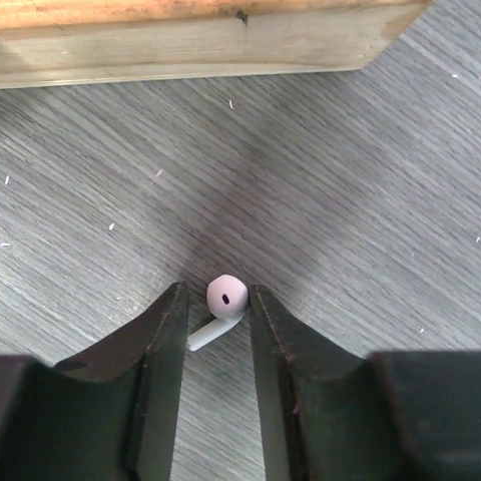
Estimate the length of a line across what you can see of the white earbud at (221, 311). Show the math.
Physical span ≈ 2.7 cm
Edge pixels: (210, 341), (234, 278)
Apparent span = √((234 - 210)² + (341 - 278)²) = 67 px
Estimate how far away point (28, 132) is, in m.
0.14
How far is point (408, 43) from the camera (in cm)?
13.7
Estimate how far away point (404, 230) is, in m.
0.15
